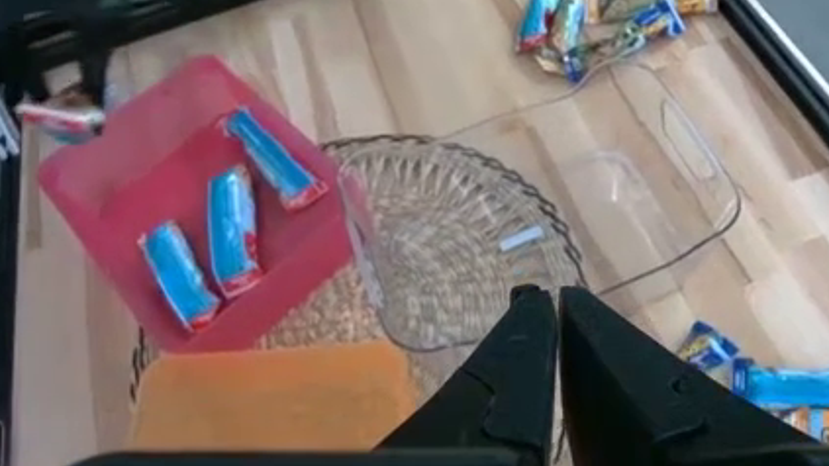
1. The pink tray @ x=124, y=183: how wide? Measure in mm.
Around 190 mm across.
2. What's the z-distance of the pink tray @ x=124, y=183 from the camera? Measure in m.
Maybe 0.607 m.
